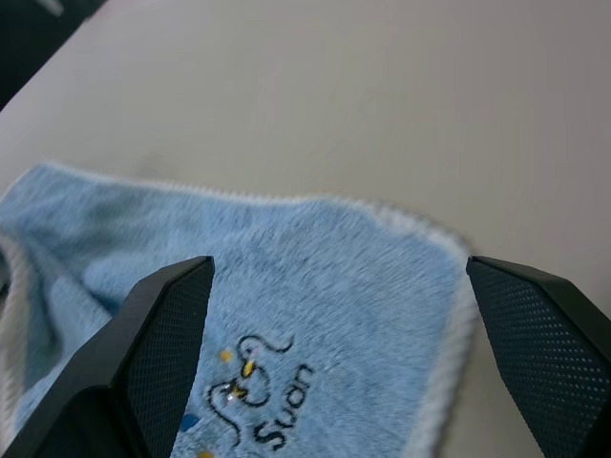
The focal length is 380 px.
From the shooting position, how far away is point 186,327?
8.0 cm

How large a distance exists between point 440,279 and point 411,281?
0.037 ft

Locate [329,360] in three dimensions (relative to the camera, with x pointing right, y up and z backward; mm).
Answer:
(12, -52, -150)

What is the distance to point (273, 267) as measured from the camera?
18.3cm

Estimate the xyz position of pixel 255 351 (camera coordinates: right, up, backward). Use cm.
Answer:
(-2.0, -5.3, -16.5)

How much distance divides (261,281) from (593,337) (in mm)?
137

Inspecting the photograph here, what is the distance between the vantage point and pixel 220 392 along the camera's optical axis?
16.1 centimetres

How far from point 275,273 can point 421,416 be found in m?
0.086

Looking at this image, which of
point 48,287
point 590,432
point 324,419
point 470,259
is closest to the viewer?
point 590,432

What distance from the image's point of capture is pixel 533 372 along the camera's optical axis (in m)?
0.074

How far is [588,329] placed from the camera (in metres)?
0.064

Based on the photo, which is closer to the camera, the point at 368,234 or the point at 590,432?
the point at 590,432

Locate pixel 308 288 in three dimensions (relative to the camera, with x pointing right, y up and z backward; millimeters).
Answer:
(4, -27, -170)

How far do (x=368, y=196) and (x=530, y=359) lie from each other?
122 millimetres

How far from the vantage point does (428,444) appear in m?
0.125

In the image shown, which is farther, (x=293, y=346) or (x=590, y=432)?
(x=293, y=346)

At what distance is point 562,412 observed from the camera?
66 millimetres

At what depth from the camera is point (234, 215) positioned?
0.219 metres

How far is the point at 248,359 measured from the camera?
0.540ft

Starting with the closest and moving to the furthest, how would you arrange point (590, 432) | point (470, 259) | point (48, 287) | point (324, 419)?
1. point (590, 432)
2. point (470, 259)
3. point (324, 419)
4. point (48, 287)

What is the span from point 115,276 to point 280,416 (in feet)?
0.452

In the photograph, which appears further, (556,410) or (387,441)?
(387,441)

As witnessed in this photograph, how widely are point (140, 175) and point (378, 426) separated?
0.830 ft
